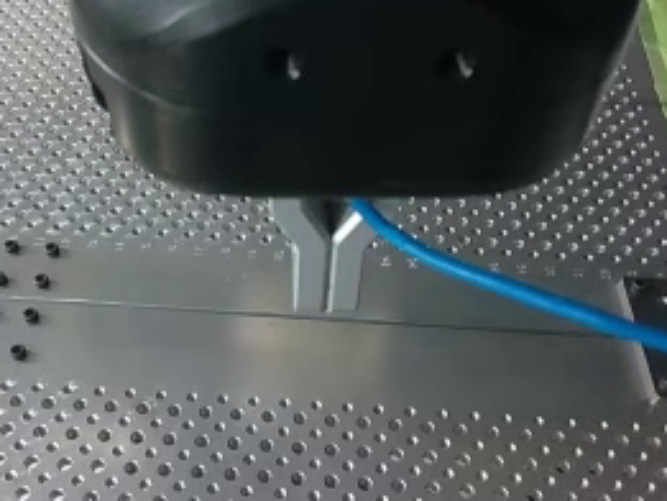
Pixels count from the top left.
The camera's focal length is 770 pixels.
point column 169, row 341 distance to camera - 51.7 cm
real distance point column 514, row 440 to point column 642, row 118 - 35.7 cm
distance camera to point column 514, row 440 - 49.3 cm
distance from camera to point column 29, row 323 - 51.6 cm
